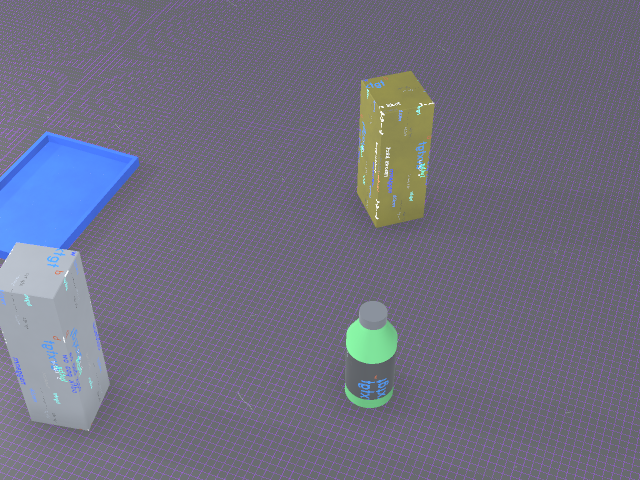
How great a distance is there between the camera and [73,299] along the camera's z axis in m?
1.00

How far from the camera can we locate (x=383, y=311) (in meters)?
1.05

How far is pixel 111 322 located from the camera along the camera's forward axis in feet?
3.99

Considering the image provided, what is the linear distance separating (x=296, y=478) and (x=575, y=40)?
0.97 metres

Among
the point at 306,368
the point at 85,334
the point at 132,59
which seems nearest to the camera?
the point at 85,334

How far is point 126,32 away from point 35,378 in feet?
2.67

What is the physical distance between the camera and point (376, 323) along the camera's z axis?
1.04 metres

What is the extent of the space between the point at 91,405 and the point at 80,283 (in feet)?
0.53

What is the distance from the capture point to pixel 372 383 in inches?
43.01

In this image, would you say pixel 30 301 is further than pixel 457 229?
No

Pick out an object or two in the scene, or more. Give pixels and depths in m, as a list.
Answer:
- box [394, 147]: 1.251 m

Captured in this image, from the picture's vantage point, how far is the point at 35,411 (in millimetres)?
1094

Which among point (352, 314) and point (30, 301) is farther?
point (352, 314)

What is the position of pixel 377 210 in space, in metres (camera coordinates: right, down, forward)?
(0.076, -0.039, 1.316)

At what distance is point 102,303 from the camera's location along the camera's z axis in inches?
48.77

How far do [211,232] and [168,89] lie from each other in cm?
34.3

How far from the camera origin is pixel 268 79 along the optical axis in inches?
62.64

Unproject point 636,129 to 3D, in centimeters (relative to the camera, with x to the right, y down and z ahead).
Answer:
(47.7, -16.7, 149.8)
